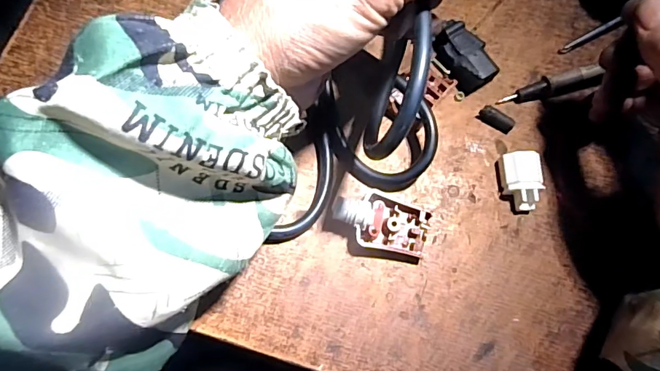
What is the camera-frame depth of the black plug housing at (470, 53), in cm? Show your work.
Opposite edges: (445, 23), (488, 83)
Real span parallel to the image plane ≈ 4.6 cm
Apparent span = √((488 − 445)² + (83 − 23)²) = 74 px
Focal length ≈ 470 px
Distance from the camera = focal length × real span ÷ apparent span = 470 × 4.6 ÷ 74 = 29.2 cm
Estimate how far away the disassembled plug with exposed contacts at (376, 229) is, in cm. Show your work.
Opposite edges: (332, 208), (426, 238)
Real span parallel to the image plane ≈ 5.5 cm
Apparent span = √((426 − 332)² + (238 − 208)²) = 99 px
Distance from the camera = focal length × real span ÷ apparent span = 470 × 5.5 ÷ 99 = 26.1 cm
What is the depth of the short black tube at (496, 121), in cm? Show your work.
Opposite edges: (480, 109), (512, 129)
Real span parallel to the image plane ≈ 2.3 cm
Apparent span = √((512 − 480)² + (129 − 109)²) = 38 px
Distance from the camera = focal length × real span ÷ apparent span = 470 × 2.3 ÷ 38 = 28.4 cm
